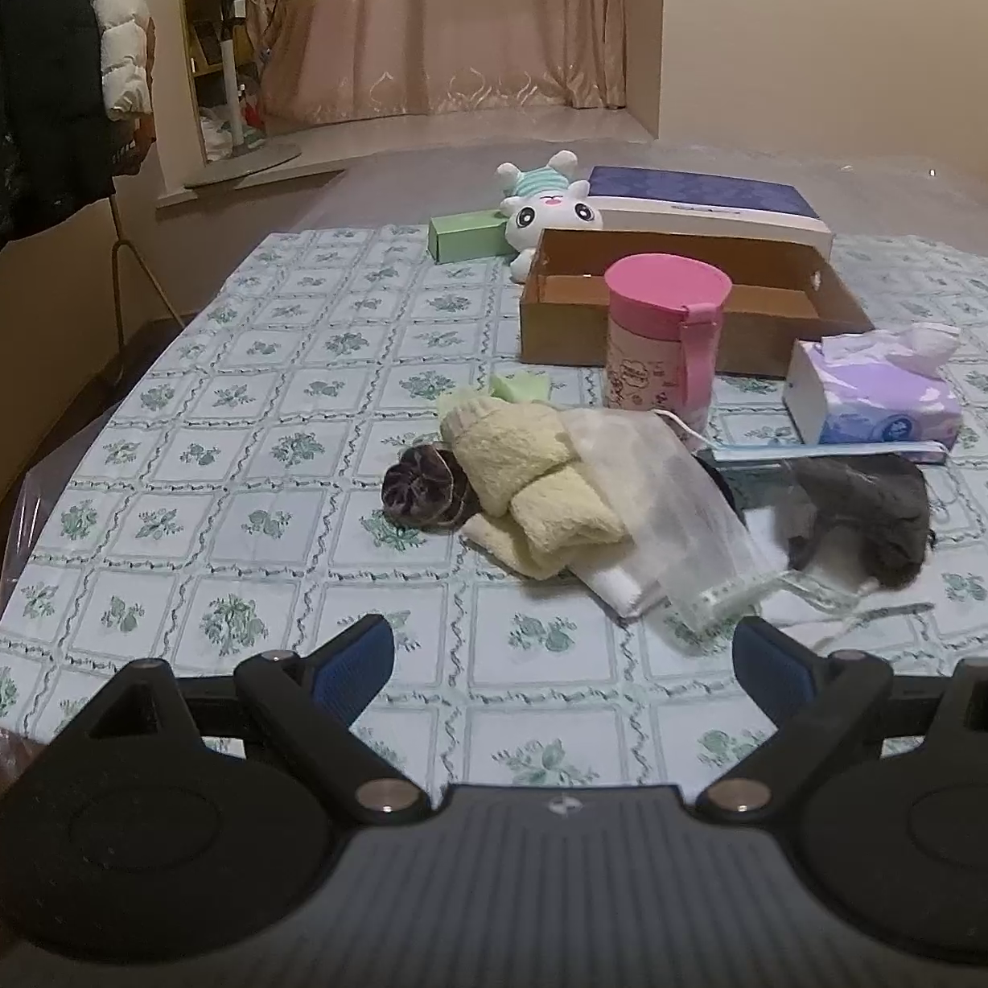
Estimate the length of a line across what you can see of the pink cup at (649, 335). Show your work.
Real size ~ 8.0 cm
Endpoints: (608, 328), (717, 349)
Size in the image = sqrt((717 - 608)**2 + (349 - 328)**2) = 111 px
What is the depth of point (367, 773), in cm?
6.4
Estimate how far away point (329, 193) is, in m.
1.048
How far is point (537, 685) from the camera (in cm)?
32.4
